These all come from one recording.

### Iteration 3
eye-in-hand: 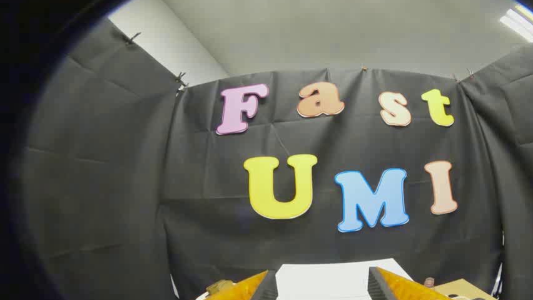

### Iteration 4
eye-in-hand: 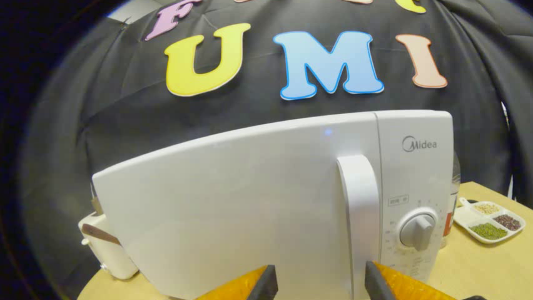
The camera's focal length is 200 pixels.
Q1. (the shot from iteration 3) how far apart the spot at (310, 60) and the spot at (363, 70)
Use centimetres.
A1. 158.9

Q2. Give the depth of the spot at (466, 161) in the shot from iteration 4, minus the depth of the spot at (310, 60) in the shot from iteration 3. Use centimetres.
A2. -195.5

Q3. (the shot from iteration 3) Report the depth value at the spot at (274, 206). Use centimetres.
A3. 90.1

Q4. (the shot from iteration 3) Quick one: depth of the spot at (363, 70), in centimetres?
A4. 107.1

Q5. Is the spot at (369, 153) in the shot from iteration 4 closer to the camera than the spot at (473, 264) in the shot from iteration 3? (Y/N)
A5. Y

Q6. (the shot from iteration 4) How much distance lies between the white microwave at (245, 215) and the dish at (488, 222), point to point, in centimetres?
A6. 46.2

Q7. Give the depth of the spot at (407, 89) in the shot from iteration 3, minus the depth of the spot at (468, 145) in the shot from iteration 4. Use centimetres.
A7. 48.4

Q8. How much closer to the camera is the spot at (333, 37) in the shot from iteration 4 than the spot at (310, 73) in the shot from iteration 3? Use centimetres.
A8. 52.0

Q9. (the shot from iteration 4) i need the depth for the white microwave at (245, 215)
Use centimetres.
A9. 15.9

